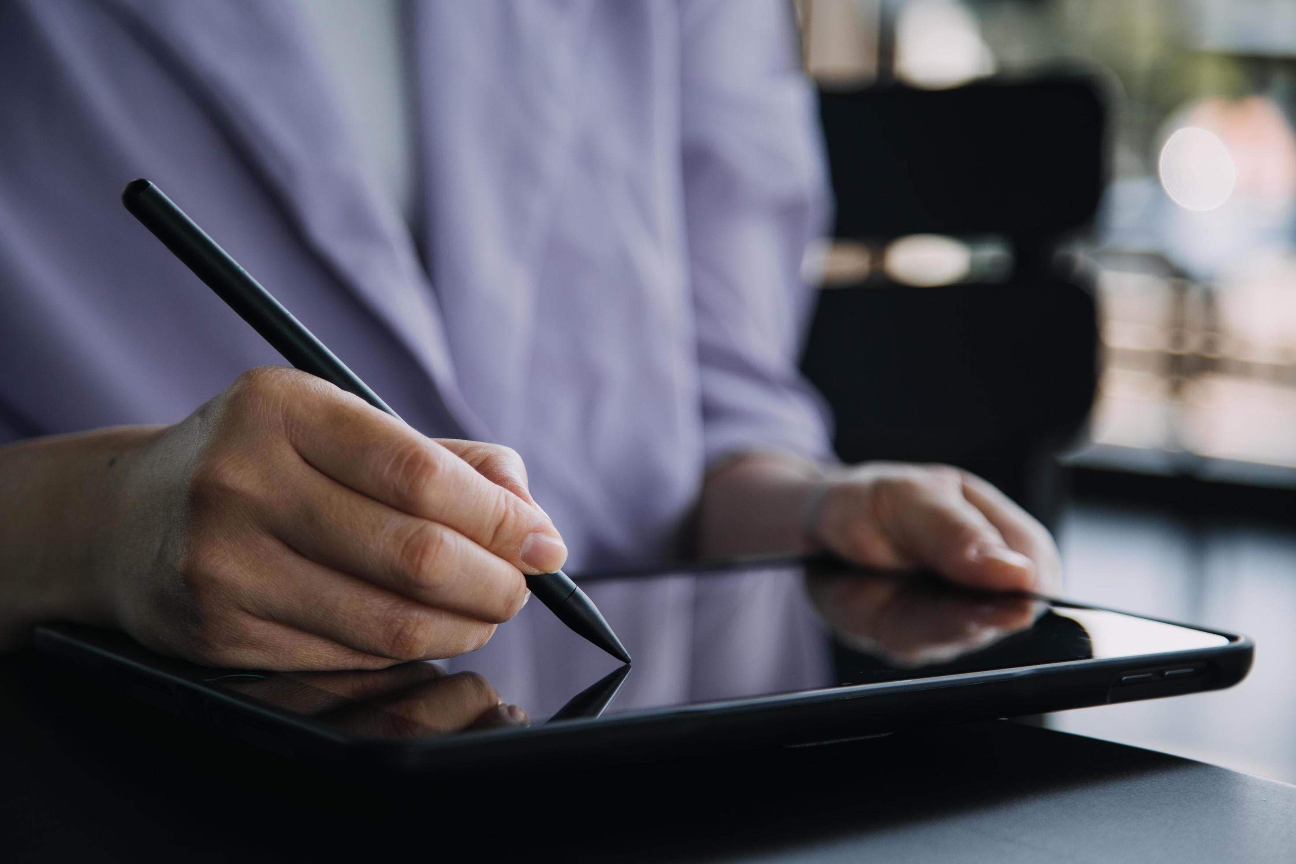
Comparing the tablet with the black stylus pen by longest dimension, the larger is the tablet.
